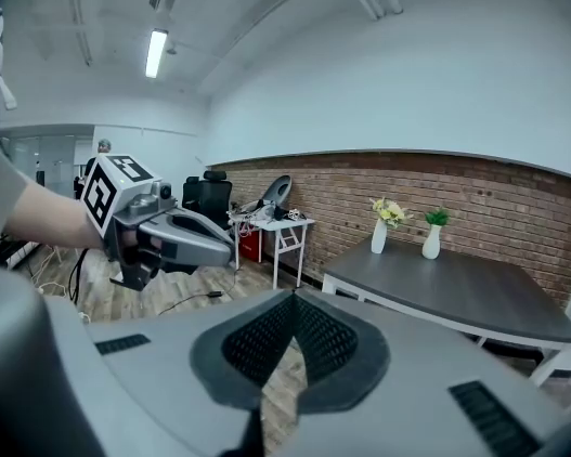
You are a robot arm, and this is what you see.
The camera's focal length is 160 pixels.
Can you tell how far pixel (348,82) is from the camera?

Roughly 104.3 centimetres from the viewpoint.

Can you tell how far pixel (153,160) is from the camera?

Roughly 285.8 centimetres from the viewpoint.

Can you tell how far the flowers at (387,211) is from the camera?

Roughly 79.5 centimetres from the viewpoint.

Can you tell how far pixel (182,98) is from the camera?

Roughly 275.9 centimetres from the viewpoint.

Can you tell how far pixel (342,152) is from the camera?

Roughly 130.5 centimetres from the viewpoint.

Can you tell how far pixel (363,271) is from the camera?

Roughly 70.2 centimetres from the viewpoint.

